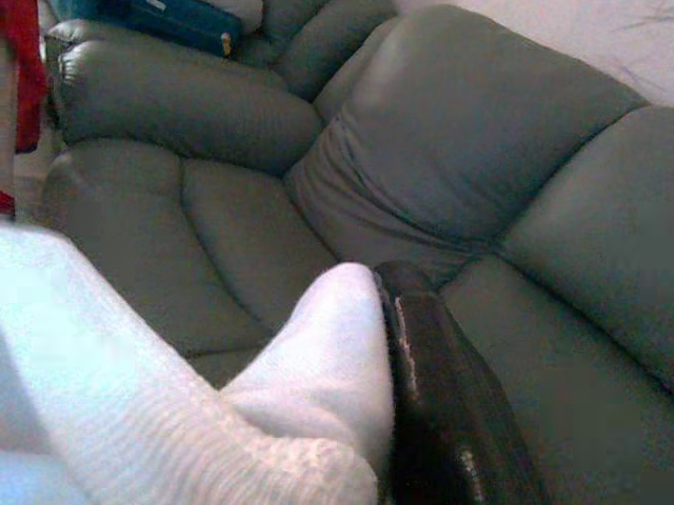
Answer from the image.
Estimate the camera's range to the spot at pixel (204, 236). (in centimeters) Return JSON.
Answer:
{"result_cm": 74.7}
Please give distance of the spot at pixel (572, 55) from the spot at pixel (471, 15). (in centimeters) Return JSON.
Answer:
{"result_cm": 21.6}
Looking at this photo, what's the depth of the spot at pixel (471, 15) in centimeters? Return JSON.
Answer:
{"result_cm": 83.4}
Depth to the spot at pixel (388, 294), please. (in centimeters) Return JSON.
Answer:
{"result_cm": 7.7}
